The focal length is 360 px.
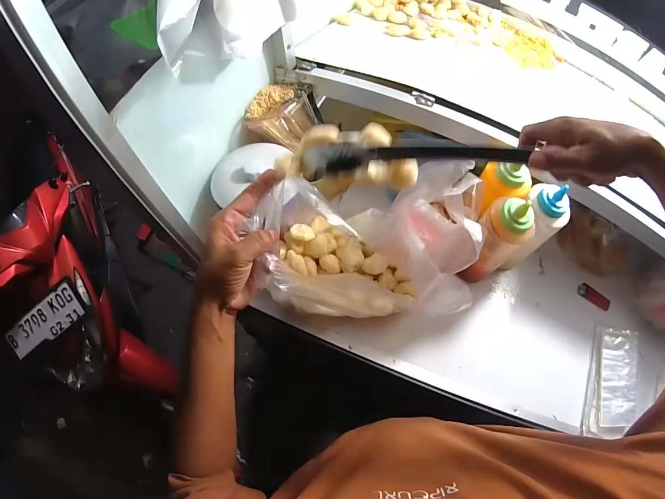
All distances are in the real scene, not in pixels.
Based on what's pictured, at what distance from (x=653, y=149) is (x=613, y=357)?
0.450 m

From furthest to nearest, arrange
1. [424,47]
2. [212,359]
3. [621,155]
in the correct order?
[424,47]
[212,359]
[621,155]

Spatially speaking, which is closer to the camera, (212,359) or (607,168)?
(607,168)

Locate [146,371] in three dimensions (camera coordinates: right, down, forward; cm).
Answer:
(-66.6, 40.6, 107.4)

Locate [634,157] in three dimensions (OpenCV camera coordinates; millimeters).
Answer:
(255, -91, 215)

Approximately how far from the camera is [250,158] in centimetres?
46.7

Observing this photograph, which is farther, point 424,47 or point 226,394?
point 424,47

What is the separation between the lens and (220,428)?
33.0 cm

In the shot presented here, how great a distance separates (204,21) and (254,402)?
1640 millimetres

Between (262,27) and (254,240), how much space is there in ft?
0.890

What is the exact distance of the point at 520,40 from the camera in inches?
24.81

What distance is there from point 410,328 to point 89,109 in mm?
491

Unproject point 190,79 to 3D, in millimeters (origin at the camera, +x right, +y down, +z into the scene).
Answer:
(-158, -190, 338)

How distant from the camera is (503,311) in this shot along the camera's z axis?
53.5 cm

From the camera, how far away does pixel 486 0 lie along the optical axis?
2.235 feet

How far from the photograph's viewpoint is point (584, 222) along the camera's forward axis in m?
0.542

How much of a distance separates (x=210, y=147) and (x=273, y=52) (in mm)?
168

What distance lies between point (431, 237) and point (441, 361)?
0.634 ft

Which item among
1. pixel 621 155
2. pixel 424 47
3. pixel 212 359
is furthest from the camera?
pixel 424 47

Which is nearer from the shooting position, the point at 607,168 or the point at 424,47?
the point at 607,168

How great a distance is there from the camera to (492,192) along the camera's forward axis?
425 millimetres

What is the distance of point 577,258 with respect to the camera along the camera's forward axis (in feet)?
1.839

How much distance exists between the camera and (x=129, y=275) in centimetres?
148.1
